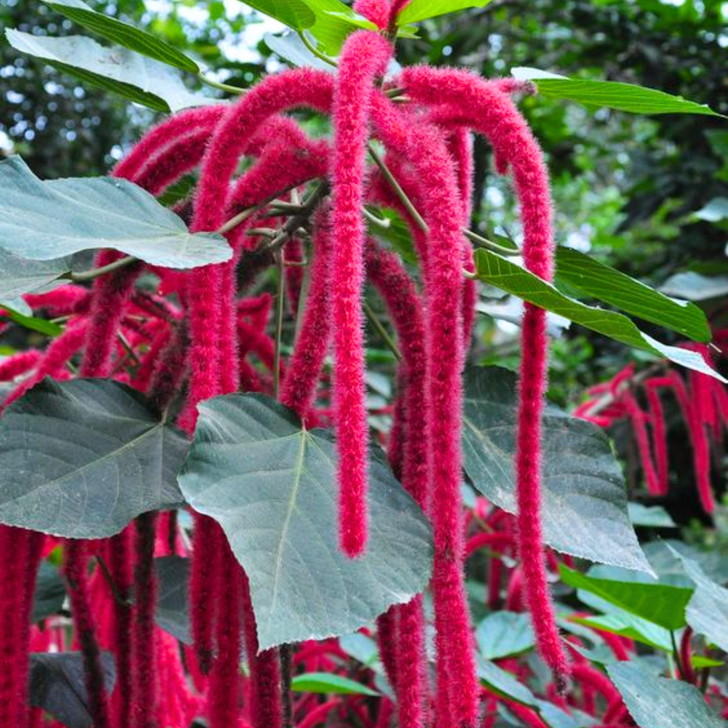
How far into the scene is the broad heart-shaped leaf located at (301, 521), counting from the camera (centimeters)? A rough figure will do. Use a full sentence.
Along the camera's viewing axis, the broad heart-shaped leaf located at (301, 521) is 78 centimeters out.
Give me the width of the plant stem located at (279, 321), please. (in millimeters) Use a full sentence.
Width-wise, the plant stem located at (279, 321) comes in at 4 millimeters.
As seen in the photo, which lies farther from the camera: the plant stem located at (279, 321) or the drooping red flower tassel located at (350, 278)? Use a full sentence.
In this photo, of the plant stem located at (279, 321) and the drooping red flower tassel located at (350, 278), the more distant one is the plant stem.
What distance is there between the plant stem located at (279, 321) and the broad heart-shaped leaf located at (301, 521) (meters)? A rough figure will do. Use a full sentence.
A string stretched from the plant stem located at (279, 321) to the broad heart-shaped leaf located at (301, 521) would measure 0.23 meters.
